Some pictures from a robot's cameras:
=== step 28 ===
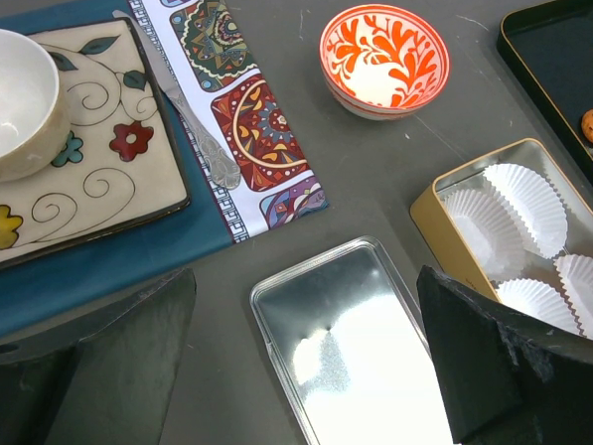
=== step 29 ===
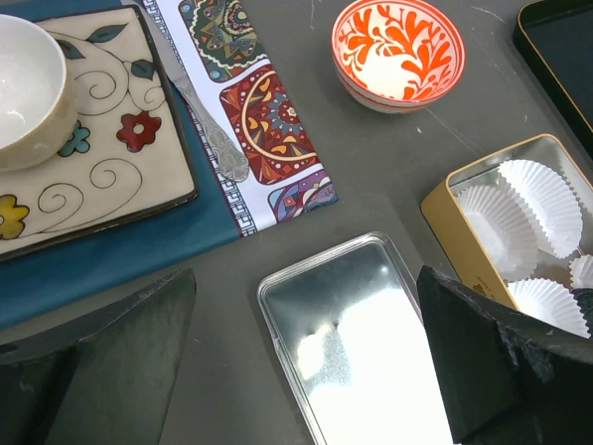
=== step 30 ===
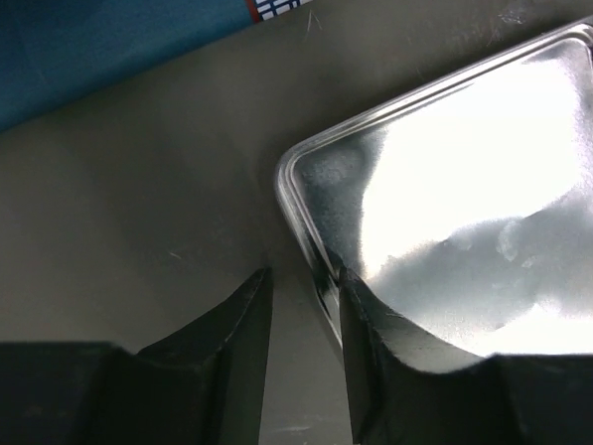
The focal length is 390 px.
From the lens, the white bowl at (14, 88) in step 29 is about 31.8 centimetres away.
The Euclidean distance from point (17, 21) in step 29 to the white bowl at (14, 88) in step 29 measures 5.6 centimetres.
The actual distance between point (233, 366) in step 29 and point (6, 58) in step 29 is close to 29.7 centimetres.
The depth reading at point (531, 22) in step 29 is 41.5 centimetres.
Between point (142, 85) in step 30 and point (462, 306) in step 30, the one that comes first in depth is point (142, 85) in step 30.
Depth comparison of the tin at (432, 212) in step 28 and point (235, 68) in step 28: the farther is point (235, 68) in step 28.
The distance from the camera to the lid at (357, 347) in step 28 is 30.2 centimetres.
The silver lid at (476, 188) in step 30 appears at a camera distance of 13.6 centimetres.
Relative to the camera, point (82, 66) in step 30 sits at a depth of 11.7 centimetres.
